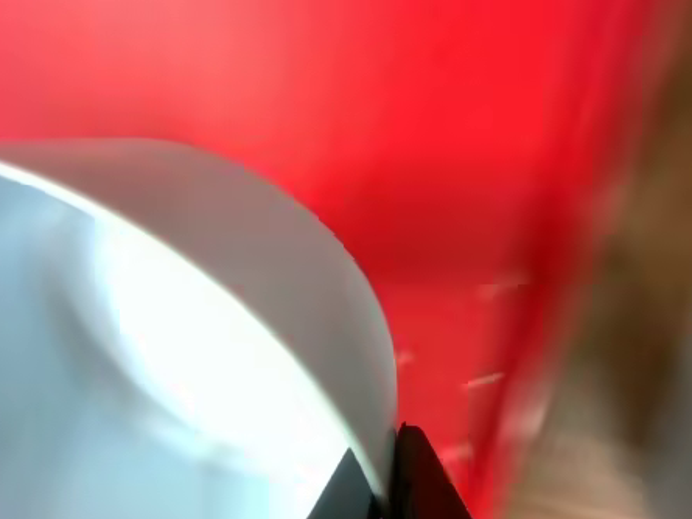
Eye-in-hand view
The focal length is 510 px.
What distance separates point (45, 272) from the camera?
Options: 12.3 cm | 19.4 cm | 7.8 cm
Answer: 12.3 cm
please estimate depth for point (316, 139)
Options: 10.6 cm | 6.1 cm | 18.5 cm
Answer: 18.5 cm
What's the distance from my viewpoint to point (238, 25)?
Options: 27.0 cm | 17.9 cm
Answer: 17.9 cm
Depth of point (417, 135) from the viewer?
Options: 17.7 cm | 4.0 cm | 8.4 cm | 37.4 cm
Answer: 17.7 cm
